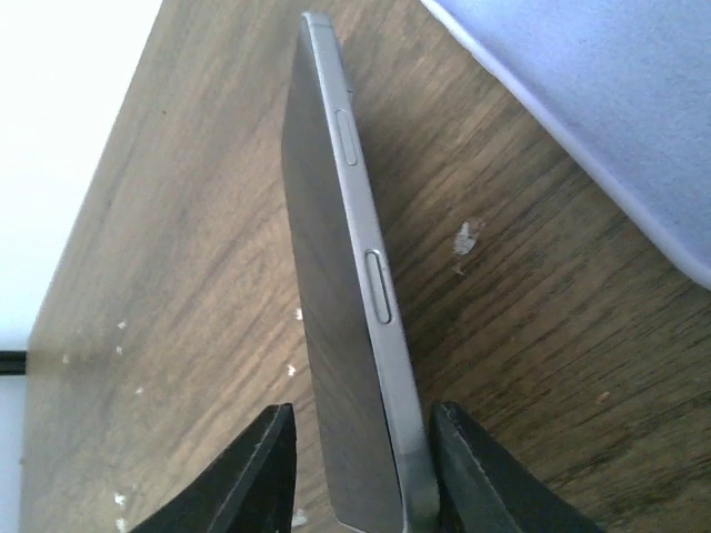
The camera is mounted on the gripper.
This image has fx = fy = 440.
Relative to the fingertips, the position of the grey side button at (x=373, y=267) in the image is higher.
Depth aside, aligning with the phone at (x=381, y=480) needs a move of 0.4 centimetres right and 0.5 centimetres down.
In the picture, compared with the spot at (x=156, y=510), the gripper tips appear higher.
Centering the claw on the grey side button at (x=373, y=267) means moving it 0.2 centimetres right and 3.3 centimetres up.
